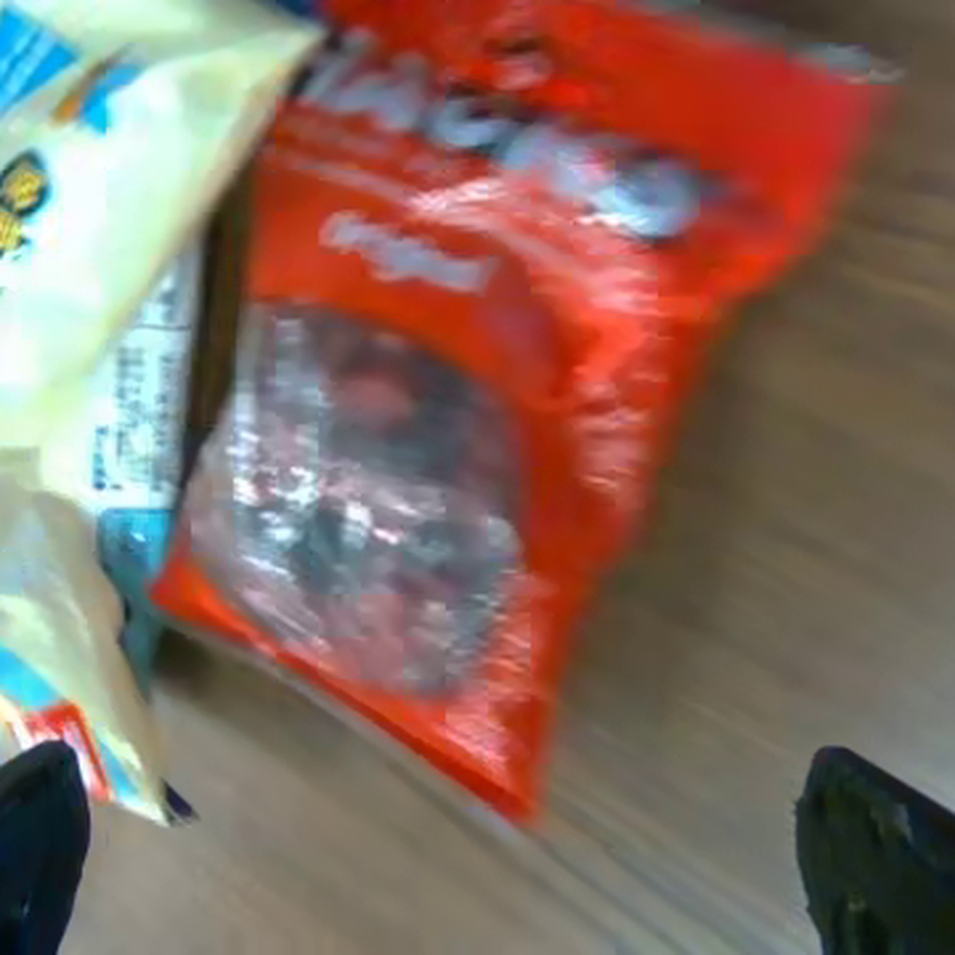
the red packet seen at column 473, row 454 z-depth - 17 cm
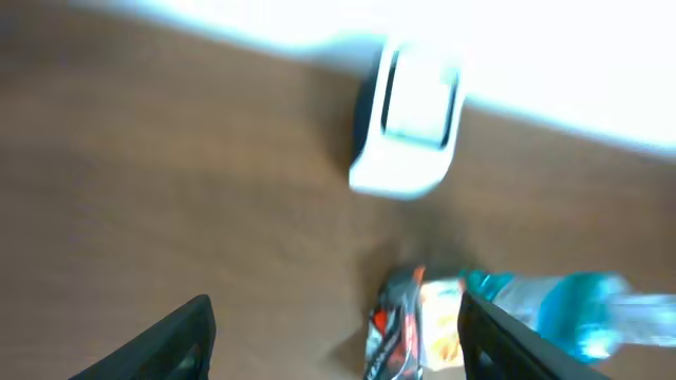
the scanner seen at column 411, row 121 z-depth - 32 cm
